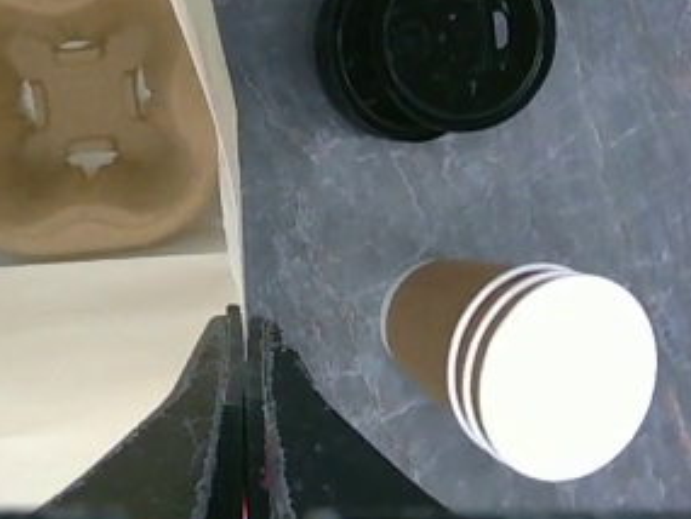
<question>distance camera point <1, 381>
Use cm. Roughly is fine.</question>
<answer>28cm</answer>
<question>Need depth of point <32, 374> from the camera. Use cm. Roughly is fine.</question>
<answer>29cm</answer>
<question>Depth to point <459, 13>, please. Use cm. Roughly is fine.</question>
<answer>45cm</answer>
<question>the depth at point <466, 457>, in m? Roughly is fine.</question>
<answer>0.54m</answer>
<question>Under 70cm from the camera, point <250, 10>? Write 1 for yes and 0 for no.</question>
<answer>1</answer>
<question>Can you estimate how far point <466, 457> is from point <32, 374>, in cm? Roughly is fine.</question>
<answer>31cm</answer>
